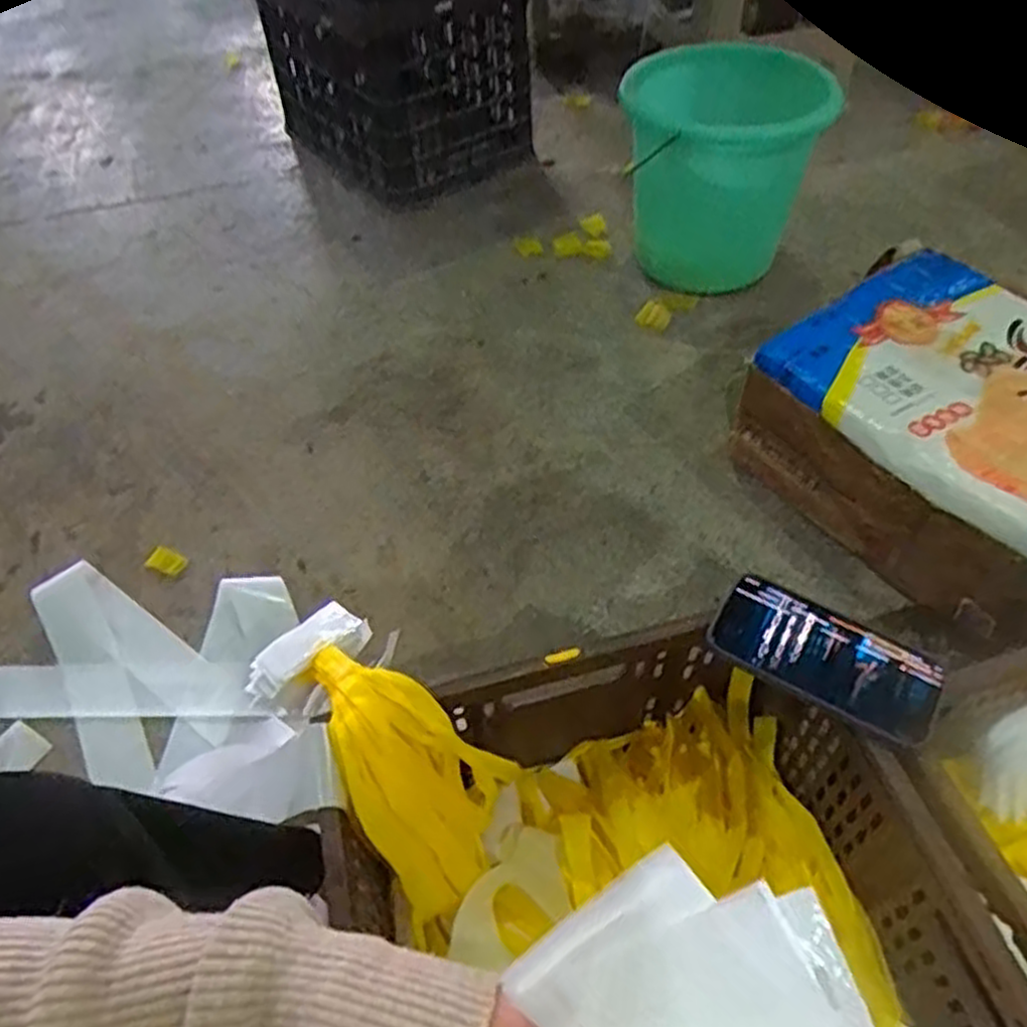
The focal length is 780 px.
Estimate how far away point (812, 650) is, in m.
0.582
